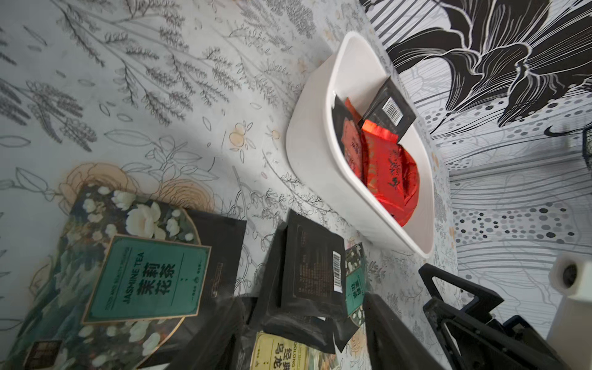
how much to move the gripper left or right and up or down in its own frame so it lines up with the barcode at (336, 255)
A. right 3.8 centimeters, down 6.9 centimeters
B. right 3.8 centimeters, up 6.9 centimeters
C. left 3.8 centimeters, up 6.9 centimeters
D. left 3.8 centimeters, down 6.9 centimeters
A. right 3.8 centimeters, down 6.9 centimeters
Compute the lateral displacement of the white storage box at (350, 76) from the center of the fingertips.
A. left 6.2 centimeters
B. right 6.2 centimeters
B. right 6.2 centimeters
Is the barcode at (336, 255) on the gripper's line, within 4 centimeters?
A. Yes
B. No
B. No
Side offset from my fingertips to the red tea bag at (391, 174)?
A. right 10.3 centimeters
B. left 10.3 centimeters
A. right 10.3 centimeters
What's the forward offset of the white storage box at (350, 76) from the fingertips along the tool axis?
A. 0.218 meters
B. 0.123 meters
A. 0.218 meters
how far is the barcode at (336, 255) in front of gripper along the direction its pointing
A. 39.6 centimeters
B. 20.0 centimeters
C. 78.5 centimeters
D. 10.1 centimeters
D. 10.1 centimeters
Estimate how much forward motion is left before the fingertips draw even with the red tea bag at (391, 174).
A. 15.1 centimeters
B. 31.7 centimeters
A. 15.1 centimeters
